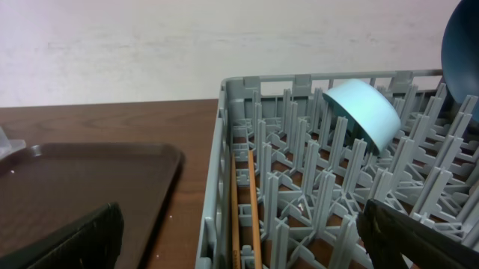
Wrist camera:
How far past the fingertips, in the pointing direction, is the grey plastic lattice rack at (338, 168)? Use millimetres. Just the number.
226

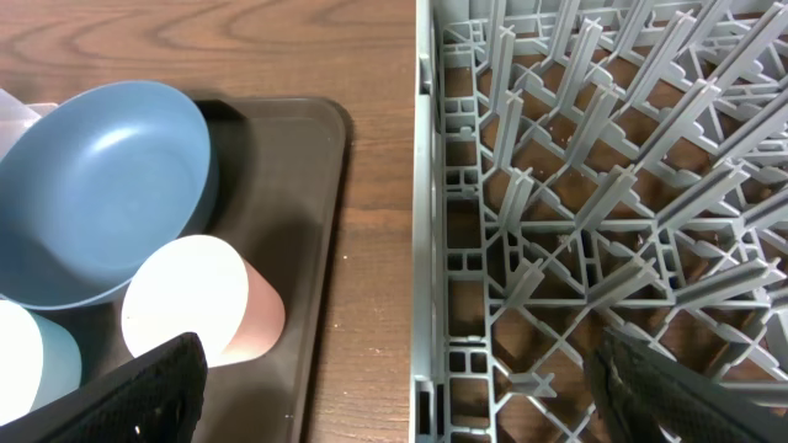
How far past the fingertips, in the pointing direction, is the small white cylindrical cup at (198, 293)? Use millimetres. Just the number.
114

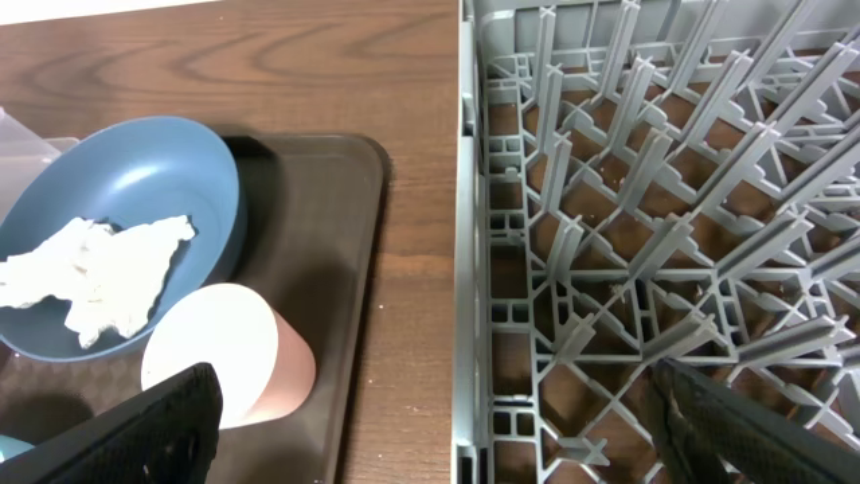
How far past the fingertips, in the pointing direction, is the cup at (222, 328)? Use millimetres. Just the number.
118

